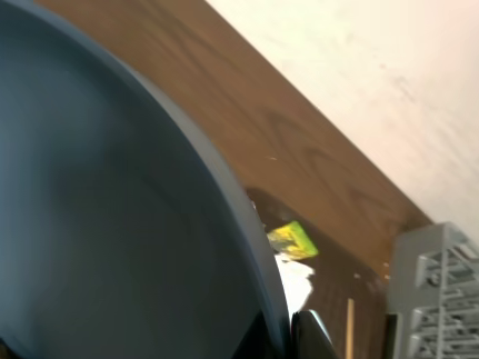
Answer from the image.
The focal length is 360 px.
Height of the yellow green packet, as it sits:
24 mm
